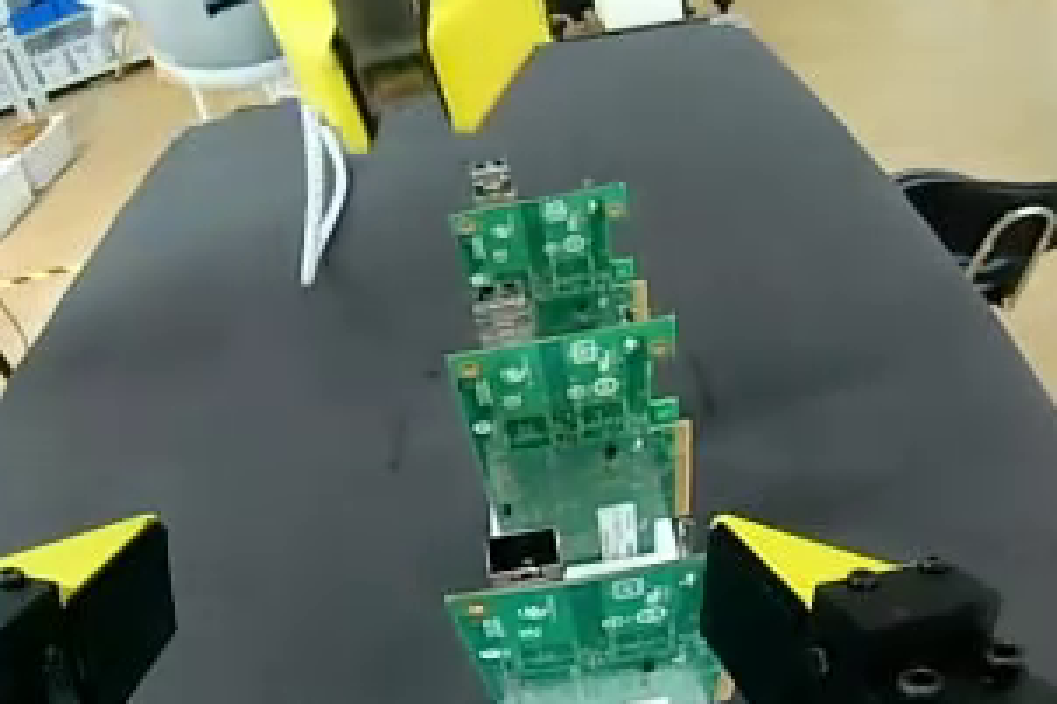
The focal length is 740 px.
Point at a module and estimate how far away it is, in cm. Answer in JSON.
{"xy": [575, 450], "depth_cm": 22.9}
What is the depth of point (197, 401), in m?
0.45
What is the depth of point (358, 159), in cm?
66.7
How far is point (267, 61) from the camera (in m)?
0.36
